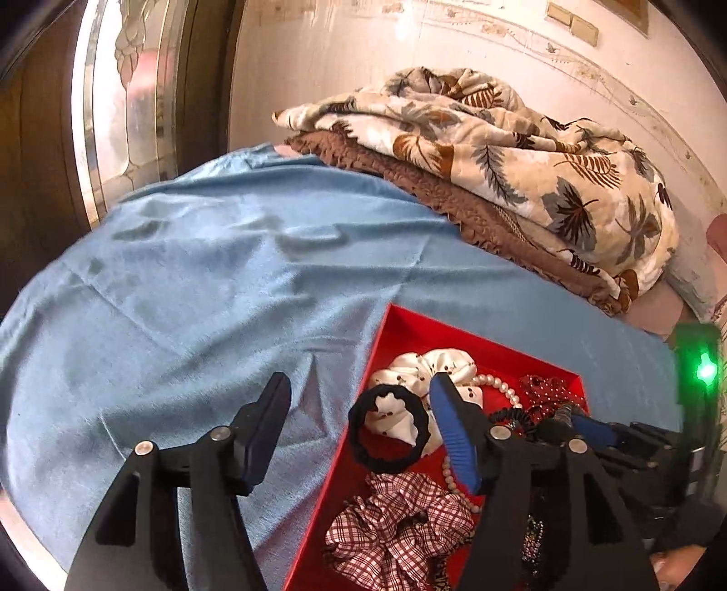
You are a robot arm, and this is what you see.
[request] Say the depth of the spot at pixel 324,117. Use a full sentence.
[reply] The distance between the lens and the spot at pixel 324,117 is 55 cm.
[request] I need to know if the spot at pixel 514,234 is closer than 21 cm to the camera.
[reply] no
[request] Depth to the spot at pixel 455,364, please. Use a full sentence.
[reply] The photo places the spot at pixel 455,364 at a depth of 21 cm.
